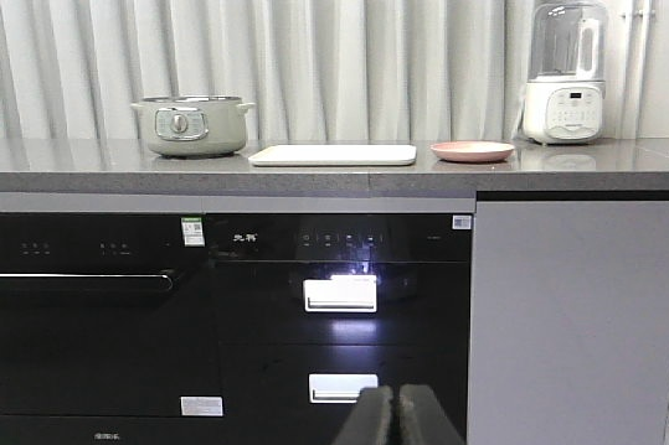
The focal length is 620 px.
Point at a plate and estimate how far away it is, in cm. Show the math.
Position in the image: (487, 151)
Edge pixels: (433, 151), (511, 151)
Size in pixels = 511 - 433 = 78 px
Physical size ~ 17.5 cm
Distance from the camera = focal length * physical size / size in pixels = 620 * 17.5 / 78 = 139.1 cm
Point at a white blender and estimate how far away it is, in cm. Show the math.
Position in the image: (564, 92)
Edge pixels: (531, 70), (603, 73)
Size in pixels = sqrt((603 - 531)**2 + (73 - 70)**2) = 72 px
Physical size ~ 20.6 cm
Distance from the camera = focal length * physical size / size in pixels = 620 * 20.6 / 72 = 177.4 cm
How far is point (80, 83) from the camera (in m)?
1.895
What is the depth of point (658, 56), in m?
1.769
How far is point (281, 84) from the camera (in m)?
1.849
